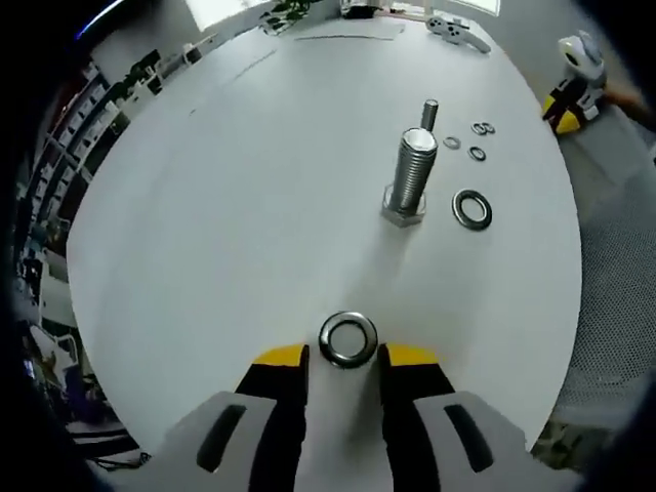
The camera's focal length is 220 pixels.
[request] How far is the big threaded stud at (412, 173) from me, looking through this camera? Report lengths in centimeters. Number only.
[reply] 10
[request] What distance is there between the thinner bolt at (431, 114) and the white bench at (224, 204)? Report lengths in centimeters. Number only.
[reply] 19
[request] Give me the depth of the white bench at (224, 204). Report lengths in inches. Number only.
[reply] 7
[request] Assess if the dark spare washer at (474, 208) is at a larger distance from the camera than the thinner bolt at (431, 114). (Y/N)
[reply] Y
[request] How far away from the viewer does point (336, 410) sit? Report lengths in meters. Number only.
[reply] 0.12
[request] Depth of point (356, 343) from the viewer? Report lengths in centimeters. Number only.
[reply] 13
